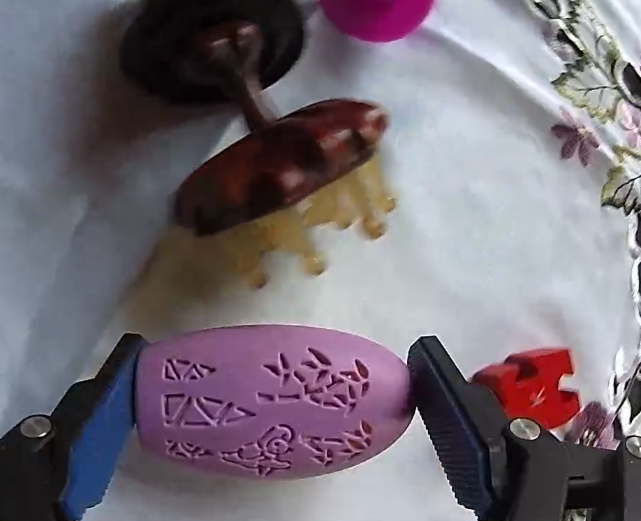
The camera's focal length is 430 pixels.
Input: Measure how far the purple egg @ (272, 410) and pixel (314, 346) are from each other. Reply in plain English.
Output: The distance separating the purple egg @ (272, 410) and pixel (314, 346) is roughly 0.7 inches.
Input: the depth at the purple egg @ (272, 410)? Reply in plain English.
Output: The picture puts the purple egg @ (272, 410) at a depth of 3.7 inches.
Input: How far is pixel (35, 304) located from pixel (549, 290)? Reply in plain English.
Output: Pixel (549, 290) lies at a distance from pixel (35, 304) of about 7.6 inches.
